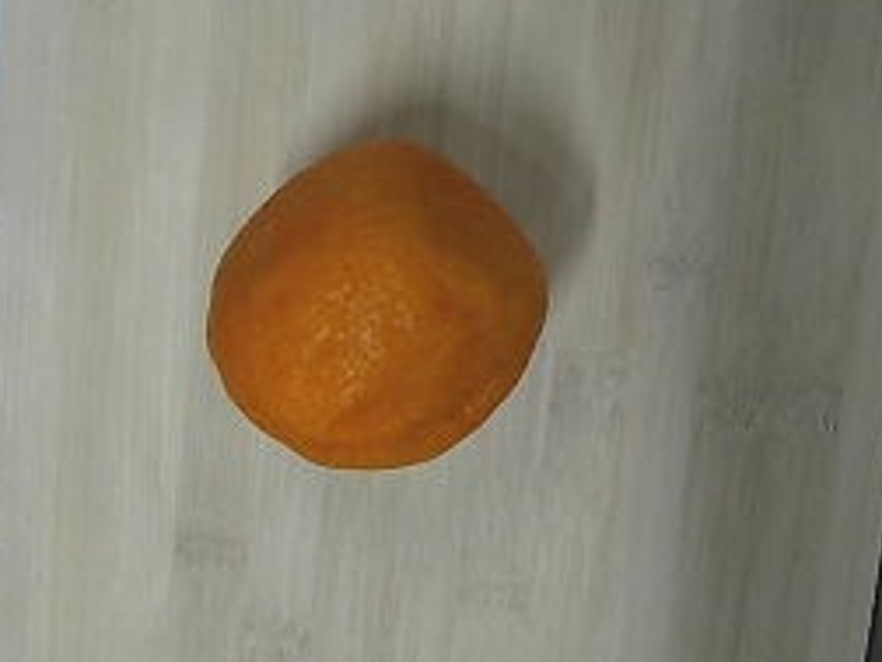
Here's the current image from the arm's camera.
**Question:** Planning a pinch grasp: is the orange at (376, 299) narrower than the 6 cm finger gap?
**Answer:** No

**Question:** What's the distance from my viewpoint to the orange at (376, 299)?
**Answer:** 35.9 cm

